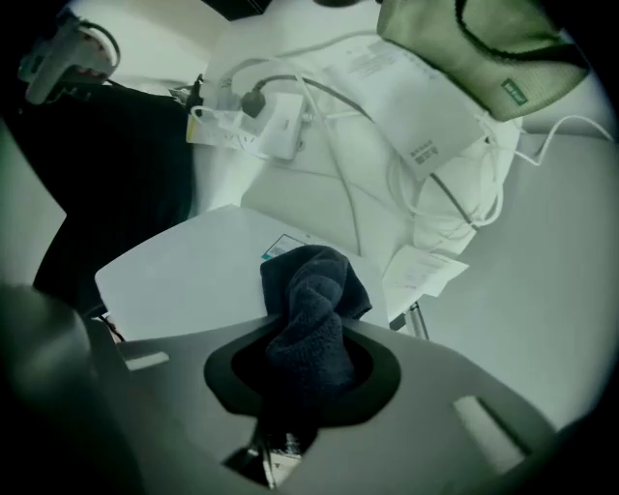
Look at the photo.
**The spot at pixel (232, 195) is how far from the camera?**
291 mm

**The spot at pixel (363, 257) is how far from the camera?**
261 mm

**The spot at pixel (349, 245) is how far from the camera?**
262 mm

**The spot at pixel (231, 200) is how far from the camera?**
295 mm

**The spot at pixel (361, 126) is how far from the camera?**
180 mm

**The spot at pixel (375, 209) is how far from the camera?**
226 mm

